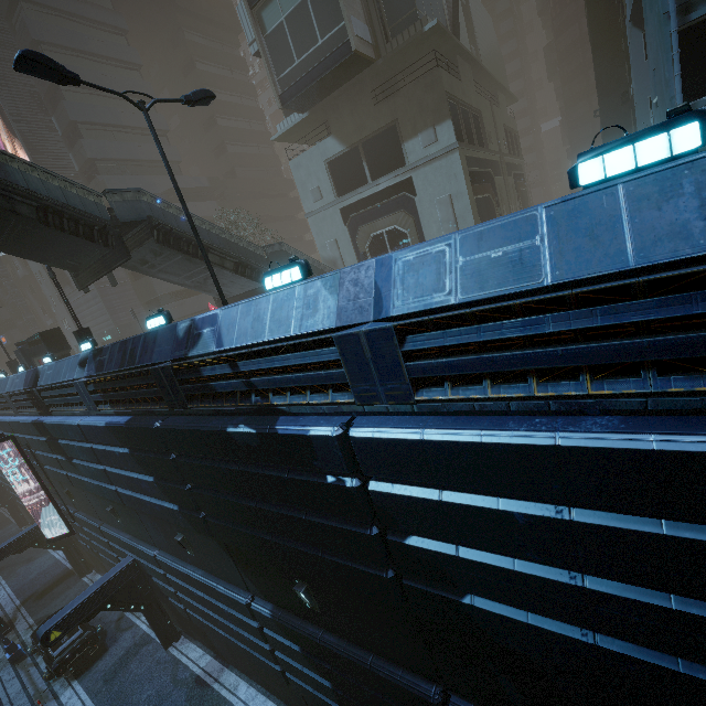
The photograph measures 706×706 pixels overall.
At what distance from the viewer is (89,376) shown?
1150 centimetres

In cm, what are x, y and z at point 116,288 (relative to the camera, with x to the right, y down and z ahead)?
(-2250, -614, 3356)

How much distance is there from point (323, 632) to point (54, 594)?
25496 millimetres

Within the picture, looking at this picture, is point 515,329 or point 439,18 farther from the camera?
point 439,18

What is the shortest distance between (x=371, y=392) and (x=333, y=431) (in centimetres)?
86

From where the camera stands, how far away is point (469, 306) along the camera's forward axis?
4.05 meters

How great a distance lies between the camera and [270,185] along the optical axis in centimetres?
4609

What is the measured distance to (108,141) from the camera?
104 feet

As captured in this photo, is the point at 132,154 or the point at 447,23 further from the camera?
the point at 132,154

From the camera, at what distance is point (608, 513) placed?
3.64m

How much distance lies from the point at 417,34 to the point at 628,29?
1129 cm

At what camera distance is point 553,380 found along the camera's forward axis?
3.88 metres

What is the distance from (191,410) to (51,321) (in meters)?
52.2

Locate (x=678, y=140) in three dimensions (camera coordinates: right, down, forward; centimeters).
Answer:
(343, -224, 372)

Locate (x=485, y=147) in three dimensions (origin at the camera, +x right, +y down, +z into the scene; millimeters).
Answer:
(9855, -15253, 26172)

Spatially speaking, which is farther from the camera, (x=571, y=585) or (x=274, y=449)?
(x=274, y=449)

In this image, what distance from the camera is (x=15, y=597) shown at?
24.3 m

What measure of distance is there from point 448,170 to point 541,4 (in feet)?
182

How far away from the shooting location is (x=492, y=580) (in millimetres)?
4754

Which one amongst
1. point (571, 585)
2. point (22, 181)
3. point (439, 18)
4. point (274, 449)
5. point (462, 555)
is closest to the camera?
point (571, 585)

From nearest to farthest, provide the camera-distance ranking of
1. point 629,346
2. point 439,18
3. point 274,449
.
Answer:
point 629,346 < point 274,449 < point 439,18

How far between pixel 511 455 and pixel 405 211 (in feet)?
72.3

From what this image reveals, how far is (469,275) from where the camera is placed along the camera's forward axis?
161 inches
